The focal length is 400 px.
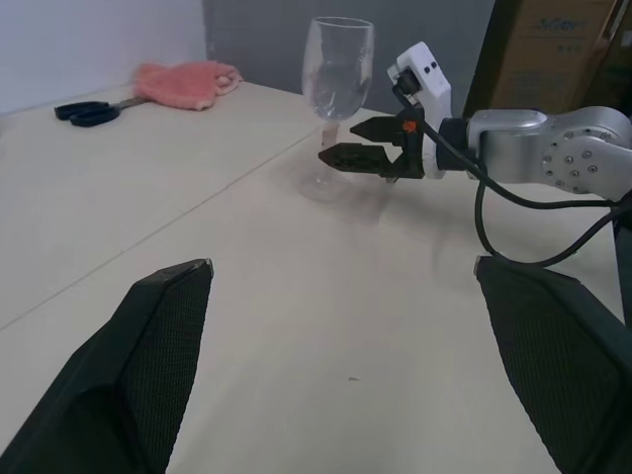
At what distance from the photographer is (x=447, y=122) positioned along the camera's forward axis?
34.8cm

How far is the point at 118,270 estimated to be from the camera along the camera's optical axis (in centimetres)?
32.8

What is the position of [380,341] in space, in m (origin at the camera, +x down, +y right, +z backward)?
(0.074, 0.046, -0.284)

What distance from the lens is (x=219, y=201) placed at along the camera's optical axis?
1.407 ft

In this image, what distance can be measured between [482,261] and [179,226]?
0.330 metres

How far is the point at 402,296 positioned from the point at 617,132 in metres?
0.197

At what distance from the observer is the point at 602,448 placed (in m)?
0.062

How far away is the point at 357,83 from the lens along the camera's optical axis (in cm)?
37.2

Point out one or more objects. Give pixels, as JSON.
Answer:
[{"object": "clear tall-bowled wine glass", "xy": [335, 78]}]

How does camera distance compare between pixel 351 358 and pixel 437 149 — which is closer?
pixel 351 358

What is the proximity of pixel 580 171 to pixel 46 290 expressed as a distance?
16.46 inches

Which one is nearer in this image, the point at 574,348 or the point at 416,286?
the point at 574,348

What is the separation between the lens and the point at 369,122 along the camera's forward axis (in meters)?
0.390

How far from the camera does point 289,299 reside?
312mm

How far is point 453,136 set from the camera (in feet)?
1.133

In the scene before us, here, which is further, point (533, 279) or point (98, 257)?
point (98, 257)

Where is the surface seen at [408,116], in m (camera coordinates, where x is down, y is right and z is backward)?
(-0.106, 0.082, -0.353)

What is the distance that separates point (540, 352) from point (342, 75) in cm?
33.6
